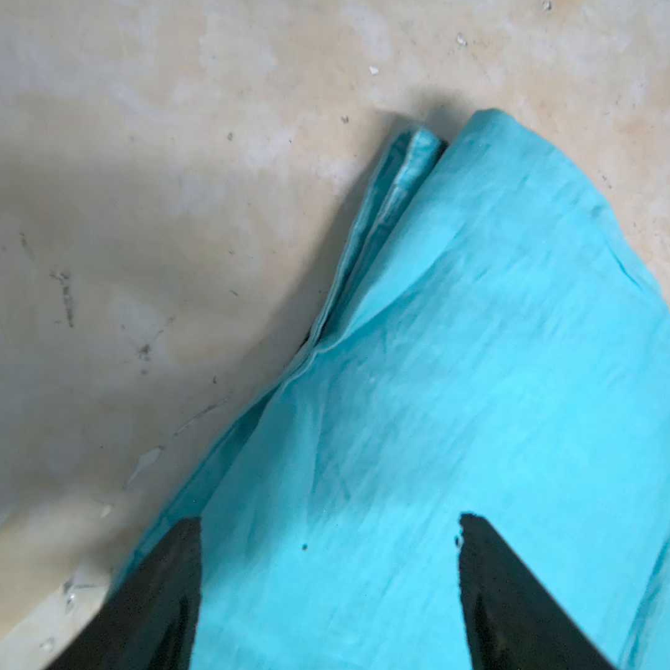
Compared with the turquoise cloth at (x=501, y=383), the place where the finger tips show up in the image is lower.
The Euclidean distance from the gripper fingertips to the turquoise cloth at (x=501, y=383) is 85 millimeters.
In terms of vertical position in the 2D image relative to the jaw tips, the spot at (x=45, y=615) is further down.
